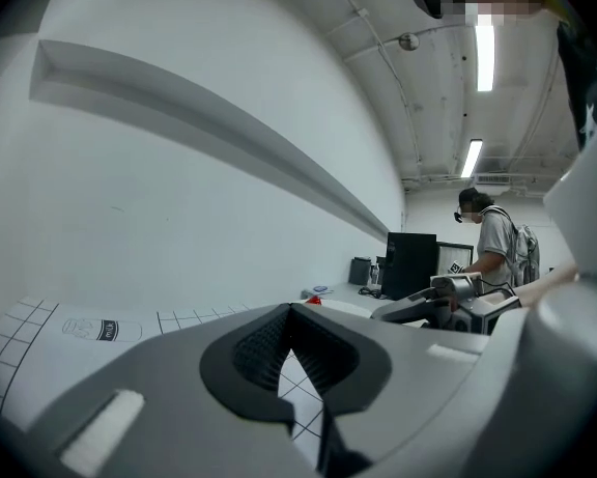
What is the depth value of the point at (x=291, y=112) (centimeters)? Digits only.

60.2

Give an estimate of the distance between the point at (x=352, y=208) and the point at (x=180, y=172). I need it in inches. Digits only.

51.6

